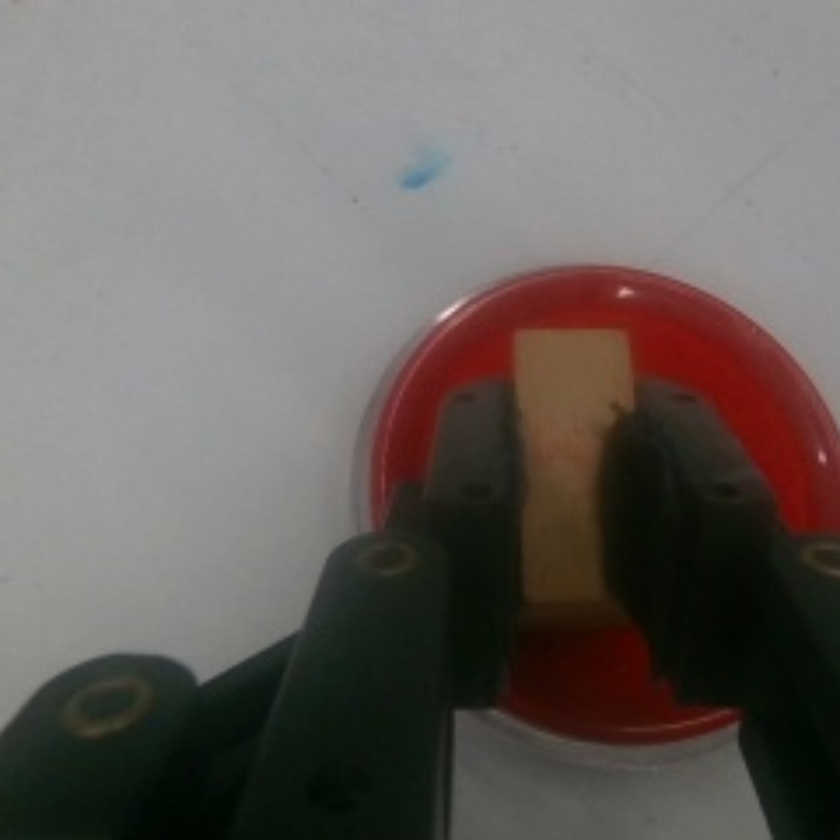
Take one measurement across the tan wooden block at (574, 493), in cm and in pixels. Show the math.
Physical size ≈ 3.9 cm
Edge pixels: (574, 330), (574, 628)
Size in the image = 628 - 330 = 298 px
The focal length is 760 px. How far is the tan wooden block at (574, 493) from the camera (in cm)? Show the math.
Depth = focal length × physical size / size in the image = 760 × 3.9 / 298 = 9.9 cm
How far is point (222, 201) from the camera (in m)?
0.145
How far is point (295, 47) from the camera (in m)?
0.162
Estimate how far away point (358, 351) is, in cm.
13.7
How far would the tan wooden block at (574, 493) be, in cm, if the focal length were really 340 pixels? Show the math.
Depth = focal length × physical size / size in the image = 340 × 3.9 / 298 = 4.4 cm
